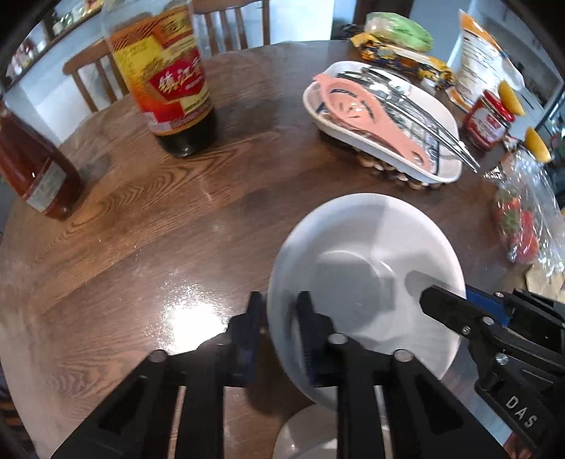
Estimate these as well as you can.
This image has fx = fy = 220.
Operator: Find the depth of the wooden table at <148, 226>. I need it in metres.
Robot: 0.159
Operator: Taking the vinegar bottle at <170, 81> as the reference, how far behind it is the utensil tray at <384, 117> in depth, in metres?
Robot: 0.039
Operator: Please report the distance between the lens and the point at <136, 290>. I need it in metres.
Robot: 0.140
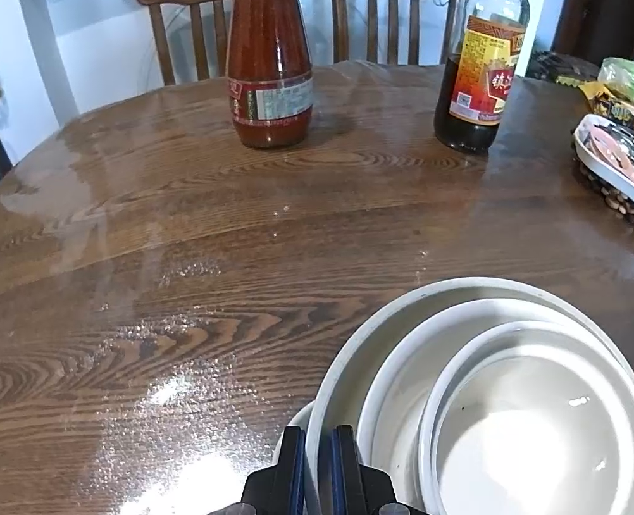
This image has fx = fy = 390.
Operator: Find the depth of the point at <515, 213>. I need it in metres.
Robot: 0.295
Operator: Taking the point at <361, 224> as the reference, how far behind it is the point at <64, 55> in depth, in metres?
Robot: 0.713
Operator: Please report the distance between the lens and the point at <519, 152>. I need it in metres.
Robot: 0.369
